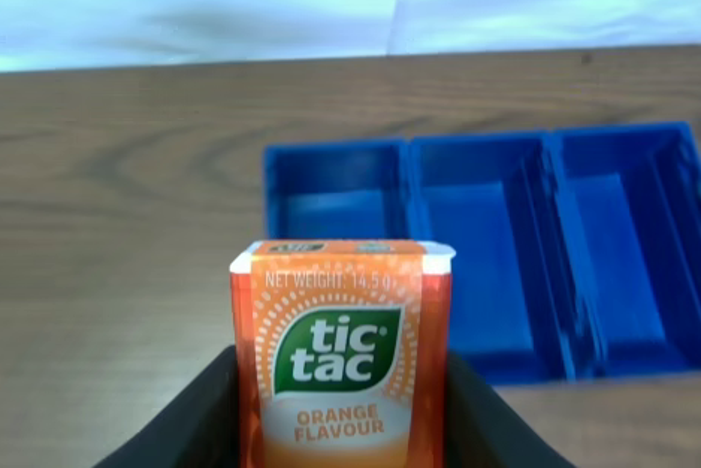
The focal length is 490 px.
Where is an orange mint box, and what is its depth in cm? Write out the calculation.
Pixel: (340, 301)
Opposite edges: (238, 354), (446, 354)
Size in pixels = 446 - 238 = 208 px
Physical size ~ 3.1 cm
Depth = focal length * physical size / size in pixels = 490 * 3.1 / 208 = 7.3 cm
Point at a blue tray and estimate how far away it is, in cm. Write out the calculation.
Pixel: (646, 301)
Opposite edges: (504, 135), (519, 382)
Size in pixels = sqrt((519 - 504)**2 + (382 - 135)**2) = 247 px
Physical size ~ 17.0 cm
Depth = focal length * physical size / size in pixels = 490 * 17.0 / 247 = 33.7 cm
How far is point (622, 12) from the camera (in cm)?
39.0
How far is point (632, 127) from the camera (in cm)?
33.6
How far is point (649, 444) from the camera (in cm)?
34.2
